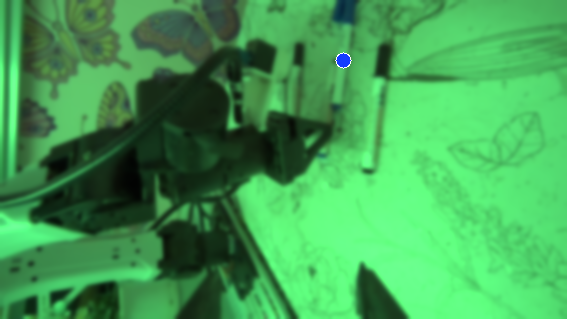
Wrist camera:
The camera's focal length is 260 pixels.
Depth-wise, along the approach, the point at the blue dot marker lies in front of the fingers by 0.283m.
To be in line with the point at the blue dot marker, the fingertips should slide 0.077m right.
